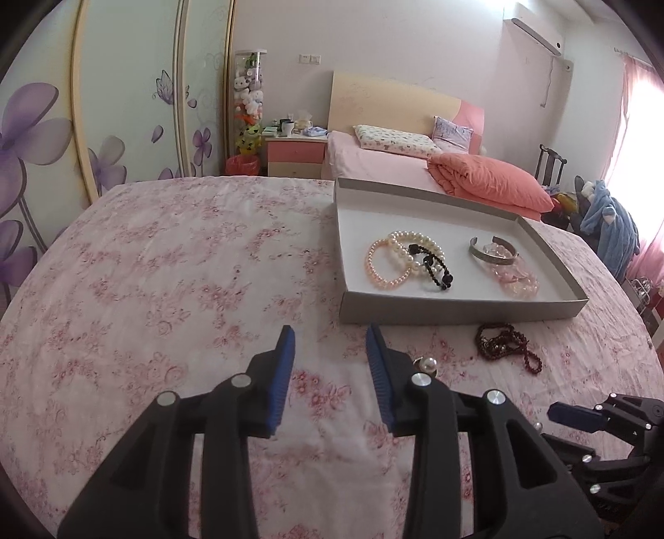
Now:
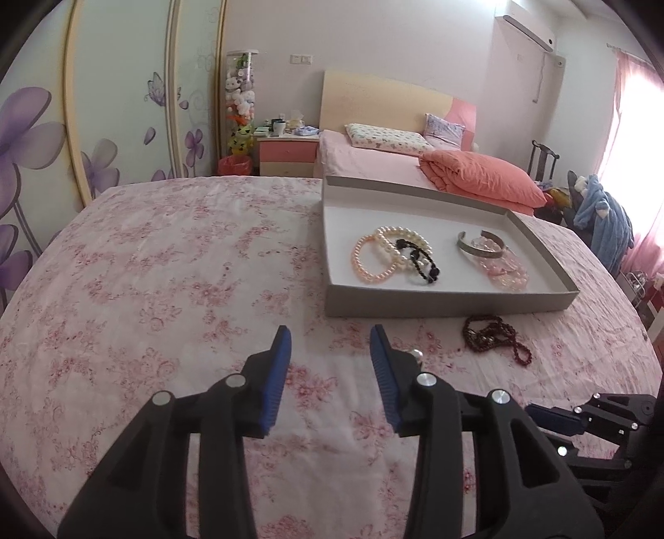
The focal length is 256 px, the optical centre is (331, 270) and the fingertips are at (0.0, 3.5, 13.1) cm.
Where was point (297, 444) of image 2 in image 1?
[310, 453]
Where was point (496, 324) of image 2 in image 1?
[507, 332]
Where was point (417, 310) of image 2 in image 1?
[430, 317]
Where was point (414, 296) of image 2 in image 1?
[427, 303]
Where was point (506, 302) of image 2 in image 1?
[518, 309]
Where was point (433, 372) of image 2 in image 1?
[444, 378]
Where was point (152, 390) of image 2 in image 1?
[158, 394]
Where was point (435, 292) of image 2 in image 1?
[448, 300]
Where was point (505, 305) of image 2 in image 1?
[516, 313]
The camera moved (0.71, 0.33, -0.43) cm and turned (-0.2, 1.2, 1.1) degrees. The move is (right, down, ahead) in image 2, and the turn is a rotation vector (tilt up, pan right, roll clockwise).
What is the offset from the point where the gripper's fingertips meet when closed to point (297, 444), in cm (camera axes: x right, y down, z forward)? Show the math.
Same point in image 1: (310, 453)
Lens distortion: too large to triangulate
Depth ≈ 12.1 cm
Right of the camera ≈ -1.9 cm
Down from the camera ≈ 10.0 cm
Offset = (right, down, depth) − fingertips = (-1.9, 10.0, 12.1) − (0.0, 3.5, 13.1) = (-1.9, 6.5, -1.0) cm
Between the fingers? no
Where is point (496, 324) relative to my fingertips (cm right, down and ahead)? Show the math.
Same point in image 1: (507, 332)
Lens distortion: too large to triangulate
Depth ≈ 19.7 cm
Right of the camera ≈ 15.3 cm
Down from the camera ≈ 5.1 cm
Offset = (right, down, depth) − fingertips = (15.3, 5.1, 19.7) − (0.0, 3.5, 13.1) = (15.3, 1.6, 6.6) cm
Between the fingers? no
